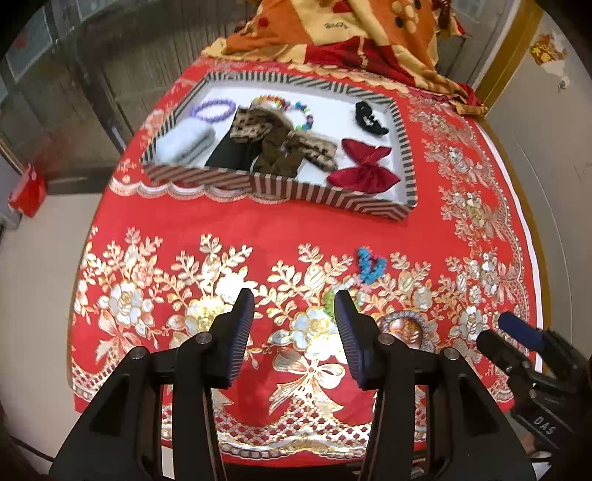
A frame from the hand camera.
Operator: From where this photo was taken, how far away is the spot at (417,115) in mm?
Robot: Roughly 362 mm
Operator: Please tell me the depth of the spot at (308,107) as seen from the camera. Give it in mm.
Robot: Roughly 322 mm
Operator: Quick one: depth of the bench at (259,229) in mm?
Robot: Roughly 239 mm
Operator: Is the spot at (236,401) more than 71 mm from where the picture was taken? (yes/no)
Robot: Yes
